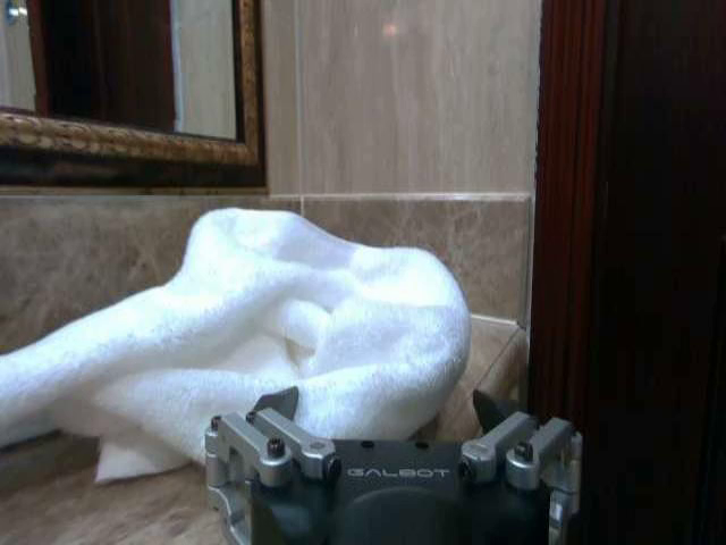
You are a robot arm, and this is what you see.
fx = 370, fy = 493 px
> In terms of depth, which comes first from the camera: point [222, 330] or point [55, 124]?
Point [222, 330] is closest.
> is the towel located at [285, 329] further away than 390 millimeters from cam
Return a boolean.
false
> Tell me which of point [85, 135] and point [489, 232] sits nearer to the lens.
Going with point [85, 135].
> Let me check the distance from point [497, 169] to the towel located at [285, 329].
Around 301 millimeters, point to point.
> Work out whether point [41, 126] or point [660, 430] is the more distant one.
Point [660, 430] is deeper.
